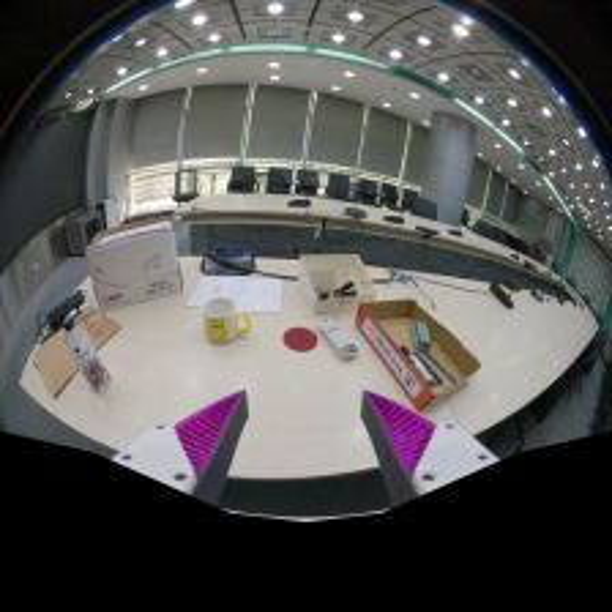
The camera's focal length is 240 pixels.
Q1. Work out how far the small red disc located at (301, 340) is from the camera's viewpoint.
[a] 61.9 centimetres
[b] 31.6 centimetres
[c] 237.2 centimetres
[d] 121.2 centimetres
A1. a

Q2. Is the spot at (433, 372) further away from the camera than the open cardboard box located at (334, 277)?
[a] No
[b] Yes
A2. a

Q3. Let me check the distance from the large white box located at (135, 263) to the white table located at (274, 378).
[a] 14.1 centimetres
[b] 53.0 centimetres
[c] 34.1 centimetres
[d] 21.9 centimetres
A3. b

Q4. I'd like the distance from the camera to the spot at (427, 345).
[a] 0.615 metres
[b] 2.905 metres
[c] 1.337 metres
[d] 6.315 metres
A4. a

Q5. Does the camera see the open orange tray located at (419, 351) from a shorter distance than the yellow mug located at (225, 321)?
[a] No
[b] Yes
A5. a

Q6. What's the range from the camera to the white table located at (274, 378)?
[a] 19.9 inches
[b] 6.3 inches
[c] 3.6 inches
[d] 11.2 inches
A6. a

